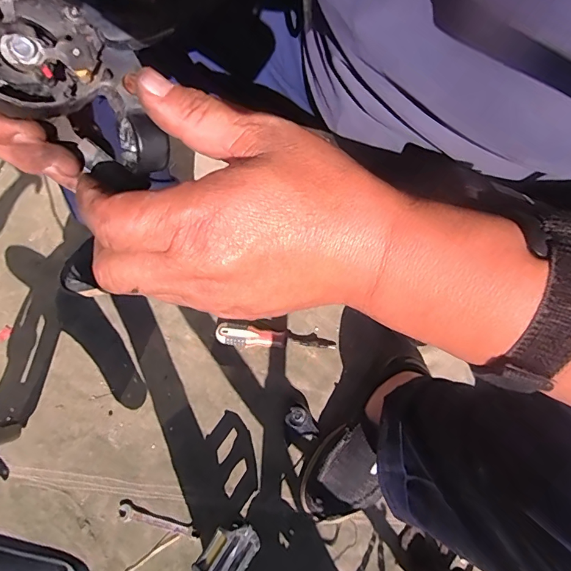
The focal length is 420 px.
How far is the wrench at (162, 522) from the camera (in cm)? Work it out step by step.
Opposite edges: (118, 507), (197, 538)
Physical span across the line of sight: about 11.9 cm
Span in pixels = sqrt((197 - 118)^2 + (538 - 507)^2) = 85 px
Distance from the camera = focal length * physical span / span in pixels = 420 * 11.9 / 85 = 58.8 cm
